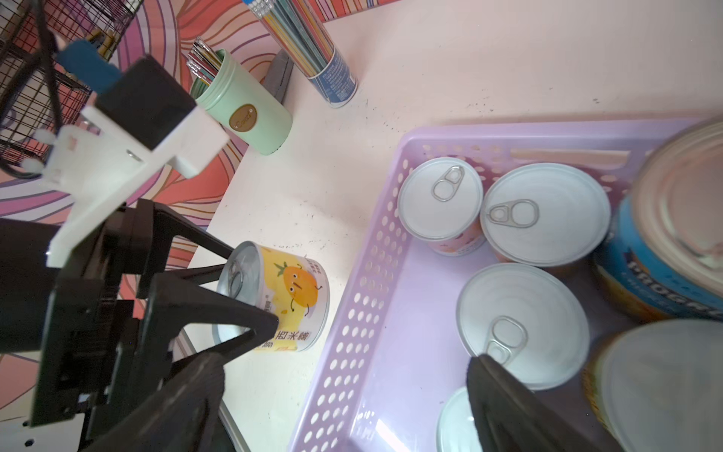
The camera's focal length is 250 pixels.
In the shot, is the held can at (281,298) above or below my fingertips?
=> The held can at (281,298) appears above the fingertips in the shot.
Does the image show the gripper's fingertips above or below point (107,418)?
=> In the image, the gripper's fingertips are above point (107,418).
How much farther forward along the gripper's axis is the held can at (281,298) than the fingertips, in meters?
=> Roughly 0.080 meters.
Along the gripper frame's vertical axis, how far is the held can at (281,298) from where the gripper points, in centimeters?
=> The gripper should go 3.9 centimeters down.
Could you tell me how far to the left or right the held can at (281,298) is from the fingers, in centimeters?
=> Probably 5.0 centimeters left.
